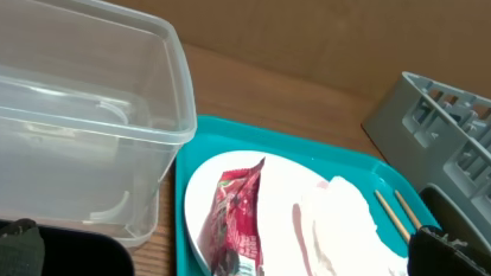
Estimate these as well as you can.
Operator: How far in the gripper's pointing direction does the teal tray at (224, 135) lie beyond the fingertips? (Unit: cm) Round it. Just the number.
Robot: 30
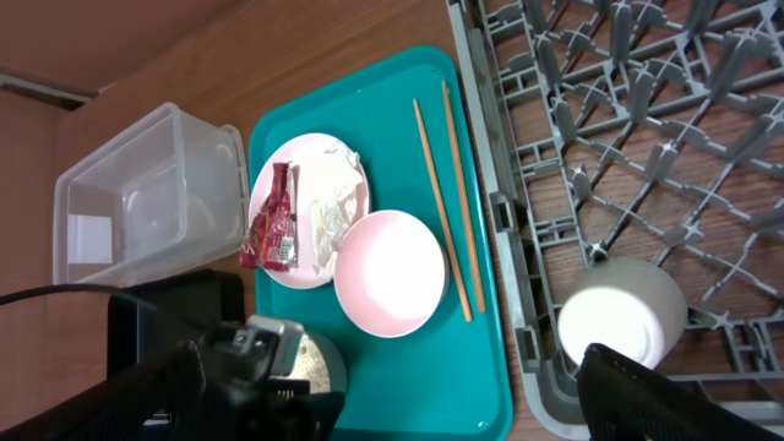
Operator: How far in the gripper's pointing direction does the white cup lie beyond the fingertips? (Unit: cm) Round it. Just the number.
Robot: 11
